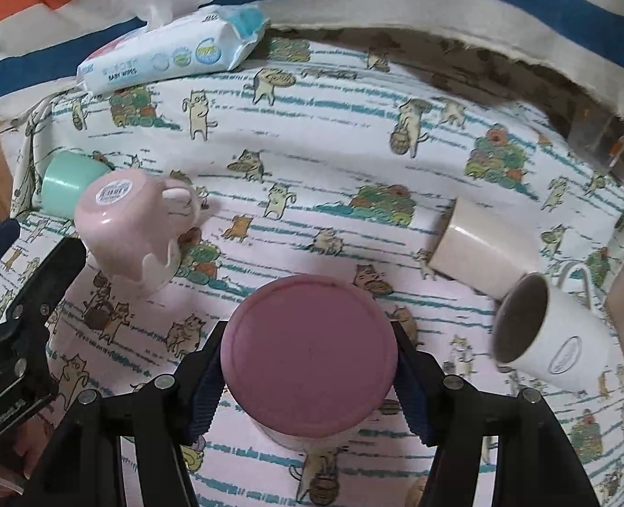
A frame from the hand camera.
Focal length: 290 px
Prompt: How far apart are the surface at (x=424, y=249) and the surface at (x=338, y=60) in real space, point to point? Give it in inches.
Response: About 9.2 inches

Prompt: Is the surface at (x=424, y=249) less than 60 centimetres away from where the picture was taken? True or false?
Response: True

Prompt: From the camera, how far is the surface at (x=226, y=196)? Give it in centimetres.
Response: About 32.0 centimetres

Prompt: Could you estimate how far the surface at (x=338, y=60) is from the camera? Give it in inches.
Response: About 10.4 inches

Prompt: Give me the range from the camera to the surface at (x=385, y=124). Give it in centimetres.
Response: About 22.6 centimetres

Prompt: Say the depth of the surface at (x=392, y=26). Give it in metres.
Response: About 0.204 metres

